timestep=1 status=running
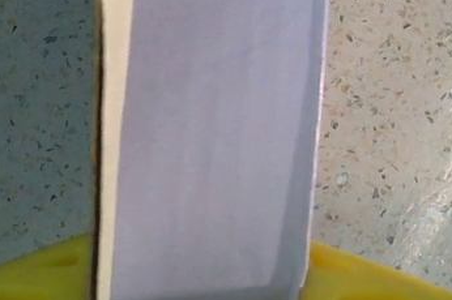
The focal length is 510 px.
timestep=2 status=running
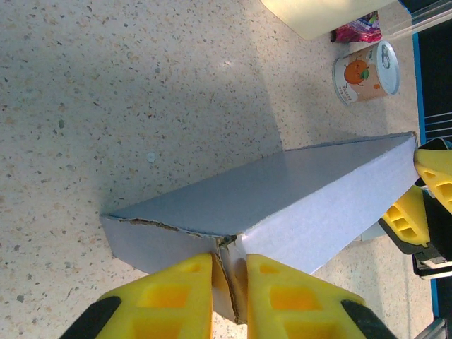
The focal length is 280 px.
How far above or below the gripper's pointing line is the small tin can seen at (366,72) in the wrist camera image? 2.3 cm up
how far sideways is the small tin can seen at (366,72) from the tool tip 17.9 cm to the right
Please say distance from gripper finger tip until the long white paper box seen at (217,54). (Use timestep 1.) approximately 4.4 cm
